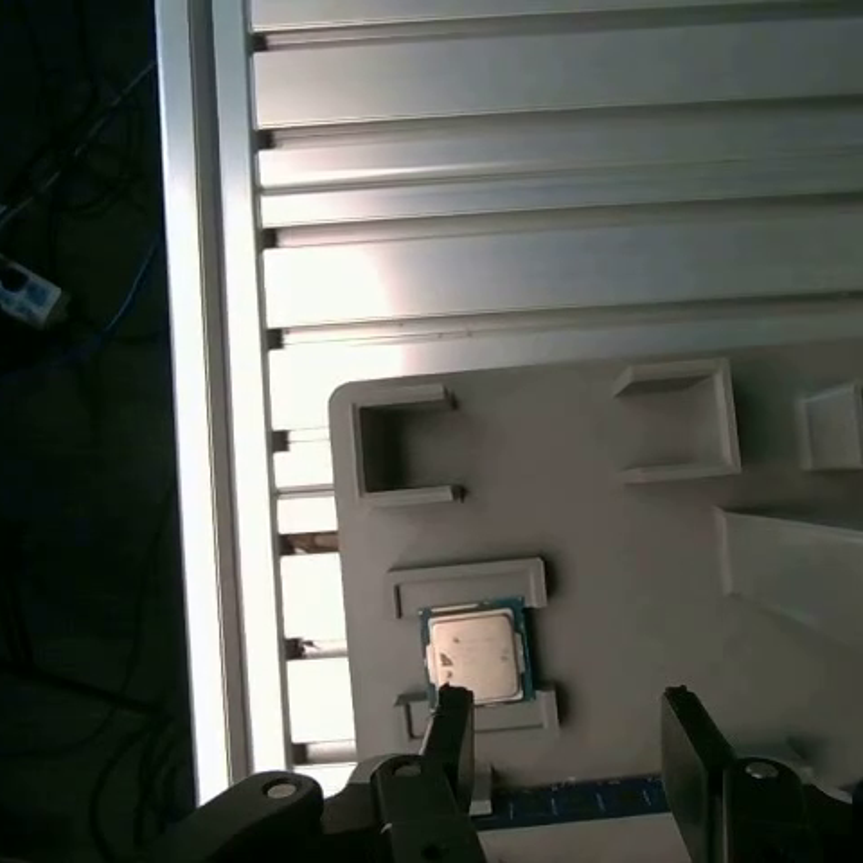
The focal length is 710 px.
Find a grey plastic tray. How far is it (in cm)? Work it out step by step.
Location: (579, 477)
Edge pixels: (616, 360), (649, 772)
Size in the image = sqrt((649 - 616)^2 + (772 - 360)^2) = 413 px
Physical size ≈ 15.5 cm
Distance = focal length * physical size / size in the image = 710 * 15.5 / 413 = 26.6 cm
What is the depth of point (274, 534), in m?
0.273
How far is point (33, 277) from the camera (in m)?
1.081
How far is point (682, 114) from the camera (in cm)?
28.1
